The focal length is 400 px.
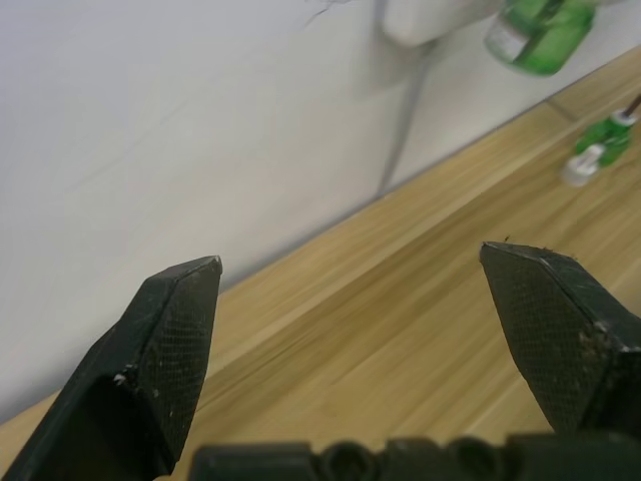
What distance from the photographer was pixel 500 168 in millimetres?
454

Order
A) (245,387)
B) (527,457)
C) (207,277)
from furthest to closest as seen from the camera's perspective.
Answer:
(245,387), (207,277), (527,457)

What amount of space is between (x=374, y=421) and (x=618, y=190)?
382 millimetres

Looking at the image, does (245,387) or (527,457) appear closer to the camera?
(527,457)

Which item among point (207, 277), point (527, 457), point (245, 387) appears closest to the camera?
point (527, 457)

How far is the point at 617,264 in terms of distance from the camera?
0.389m

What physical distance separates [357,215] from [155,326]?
34.7 centimetres

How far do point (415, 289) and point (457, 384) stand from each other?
8.8cm

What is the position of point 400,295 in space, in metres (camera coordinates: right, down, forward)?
(0.072, 0.050, 0.358)

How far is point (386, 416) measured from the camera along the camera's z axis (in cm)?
30.2

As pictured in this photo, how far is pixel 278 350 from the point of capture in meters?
0.327

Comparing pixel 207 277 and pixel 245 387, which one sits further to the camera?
pixel 245 387

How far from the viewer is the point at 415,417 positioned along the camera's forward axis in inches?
11.90

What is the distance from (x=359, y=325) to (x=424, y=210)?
0.486ft

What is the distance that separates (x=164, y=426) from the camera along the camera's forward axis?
0.066m

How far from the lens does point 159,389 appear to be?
2.58 inches

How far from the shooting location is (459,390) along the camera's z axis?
314mm

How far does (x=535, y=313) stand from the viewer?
7.9cm

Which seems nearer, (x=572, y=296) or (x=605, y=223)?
(x=572, y=296)

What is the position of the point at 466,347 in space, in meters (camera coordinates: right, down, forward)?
(0.123, 0.091, 0.333)

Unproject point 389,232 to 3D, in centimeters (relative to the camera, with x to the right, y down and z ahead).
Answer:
(6.9, -0.7, 39.7)

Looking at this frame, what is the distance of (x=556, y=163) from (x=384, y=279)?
27.1cm
